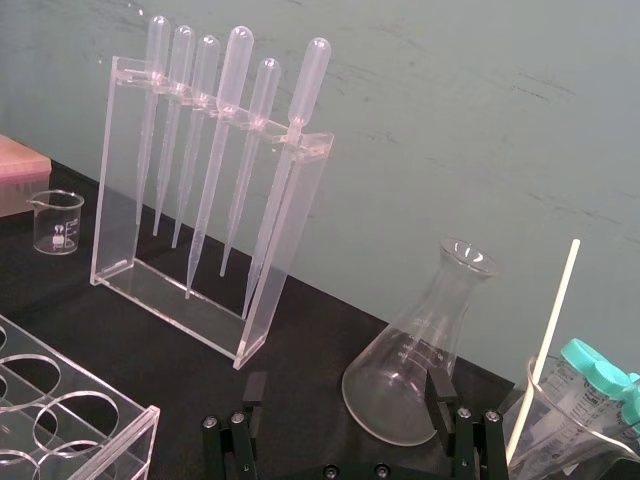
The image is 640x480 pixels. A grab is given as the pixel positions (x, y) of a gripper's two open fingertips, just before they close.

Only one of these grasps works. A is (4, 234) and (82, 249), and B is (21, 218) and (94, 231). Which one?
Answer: B

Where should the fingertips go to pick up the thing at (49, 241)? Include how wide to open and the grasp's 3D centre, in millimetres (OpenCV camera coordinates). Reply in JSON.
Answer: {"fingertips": [[13, 225], [94, 228]], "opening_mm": 62, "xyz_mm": [-249, -18, 363]}

